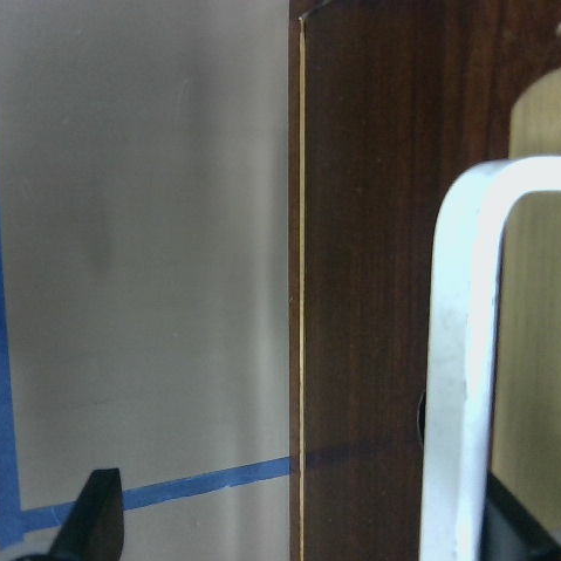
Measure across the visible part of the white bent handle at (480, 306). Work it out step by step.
True size ≈ 8.8 cm
Edge pixels: (420, 520), (523, 158)
Size in the image = sqrt((523 - 420)^2 + (520 - 158)^2) = 376 px
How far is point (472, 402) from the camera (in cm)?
11.9
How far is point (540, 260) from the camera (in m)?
0.13
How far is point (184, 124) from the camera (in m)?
0.25
